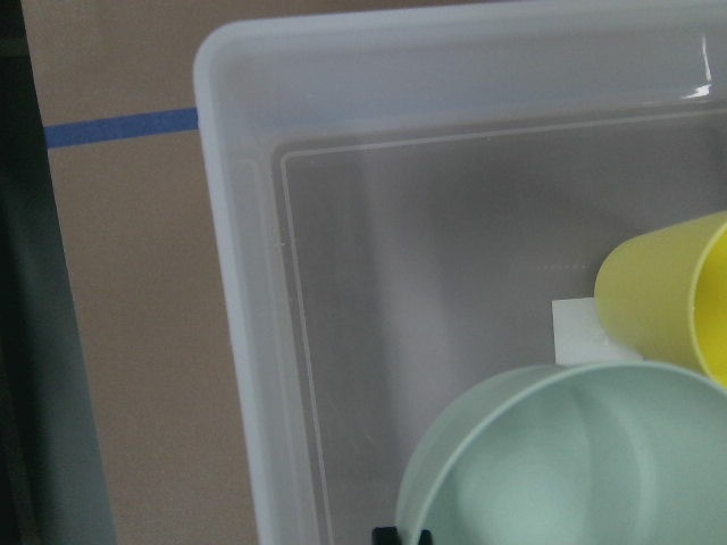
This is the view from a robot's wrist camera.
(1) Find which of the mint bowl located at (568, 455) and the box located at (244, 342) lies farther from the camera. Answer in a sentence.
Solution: The farther one is the mint bowl.
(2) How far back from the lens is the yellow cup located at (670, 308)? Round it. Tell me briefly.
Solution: Roughly 0.19 metres.
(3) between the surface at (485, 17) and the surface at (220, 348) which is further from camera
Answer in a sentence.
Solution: The surface at (220, 348) lies farther out.
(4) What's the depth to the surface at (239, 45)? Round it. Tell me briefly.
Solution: Maybe 0.15 metres.
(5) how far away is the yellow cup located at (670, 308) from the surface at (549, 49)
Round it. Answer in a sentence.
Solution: They're about 0.10 metres apart.
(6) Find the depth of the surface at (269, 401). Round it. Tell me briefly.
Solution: Maybe 0.17 metres.
